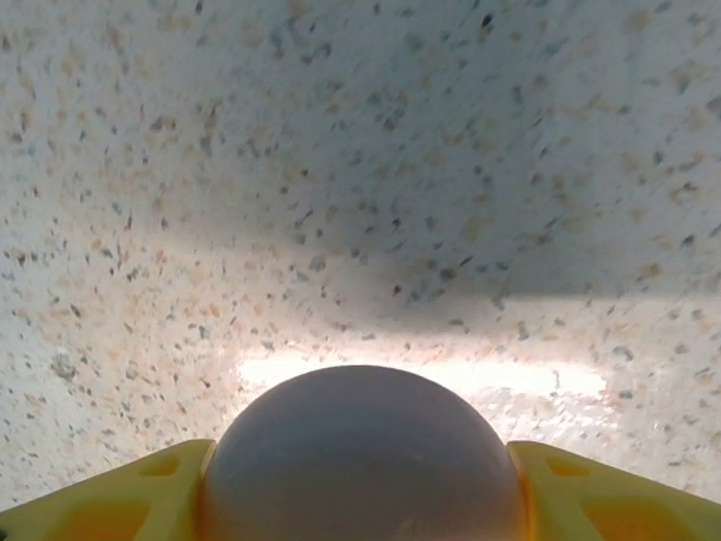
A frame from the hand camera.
Query: Would you say the surface at (54, 469) or the surface at (431, 155) is farther from the camera?
Result: It's the surface at (54, 469).
Query: Would you say the surface at (294, 62) or the surface at (364, 458) is farther from the camera?
Result: It's the surface at (294, 62).
Query: what is distance of the surface at (242, 263) to the camera
Result: About 12.7 cm from the camera.
Query: How far off is the surface at (204, 166) from whoever took this picture?
Result: About 12.0 cm.
Query: Does the gap between the lens and the surface at (382, 155) exceed 20 cm? Return a boolean.
Result: false
Query: If you measured straight from the surface at (294, 62) to the surface at (242, 263) with a ruler, what would you get?
Result: Around 4.7 cm, point to point.
